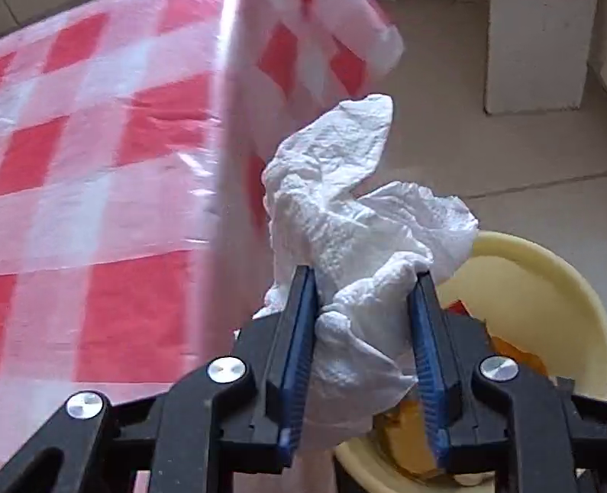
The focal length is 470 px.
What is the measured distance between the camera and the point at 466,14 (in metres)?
0.829

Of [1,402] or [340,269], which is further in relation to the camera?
[1,402]

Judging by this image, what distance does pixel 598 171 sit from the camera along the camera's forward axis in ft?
1.981

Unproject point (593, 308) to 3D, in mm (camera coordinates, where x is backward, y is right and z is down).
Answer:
(-288, 203, 52)

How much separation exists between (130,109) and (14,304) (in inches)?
5.02

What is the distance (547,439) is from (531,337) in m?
0.360

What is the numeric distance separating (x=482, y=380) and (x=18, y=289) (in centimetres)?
22.2

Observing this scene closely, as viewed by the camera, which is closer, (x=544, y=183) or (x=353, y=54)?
(x=353, y=54)

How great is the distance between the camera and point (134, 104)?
253 millimetres

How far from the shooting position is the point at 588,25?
0.528 m

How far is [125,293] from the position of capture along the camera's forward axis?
19.1cm

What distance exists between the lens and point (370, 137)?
0.138 metres

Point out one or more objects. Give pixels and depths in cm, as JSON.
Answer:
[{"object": "crumpled paper towel", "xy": [355, 220], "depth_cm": 12.9}, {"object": "basin", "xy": [547, 289], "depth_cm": 33.2}]

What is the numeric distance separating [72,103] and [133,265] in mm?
148

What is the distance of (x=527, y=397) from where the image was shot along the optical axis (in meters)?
0.071

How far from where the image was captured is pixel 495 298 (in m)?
0.375

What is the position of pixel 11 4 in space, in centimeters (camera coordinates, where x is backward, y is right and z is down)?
(-114.8, -97.7, -70.7)
